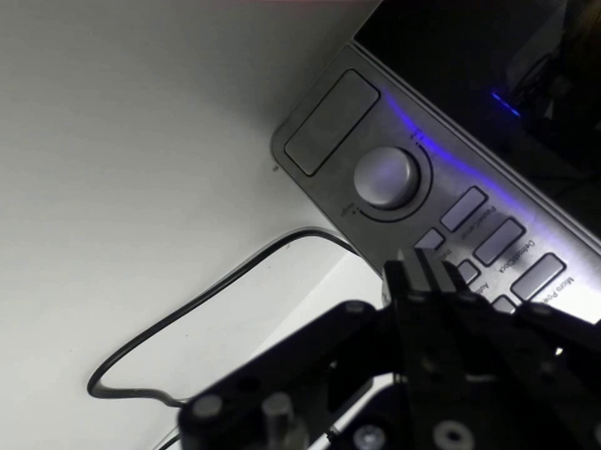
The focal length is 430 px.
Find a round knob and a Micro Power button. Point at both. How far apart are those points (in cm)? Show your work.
Round knob: at (385, 179), depth ~ 21.0 cm
Micro Power button: at (538, 276), depth ~ 18.5 cm
Difference in the image plane ~ 7.7 cm
Depth difference = 21.0 - 18.5 = 2.5 cm
Distance = sqrt(difference in the image plane**2 + depth difference**2) = sqrt(7.7**2 + 2.5**2) = 8.1 cm
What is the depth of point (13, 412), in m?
0.31
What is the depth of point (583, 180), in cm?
18.3
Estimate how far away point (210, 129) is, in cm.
23.4
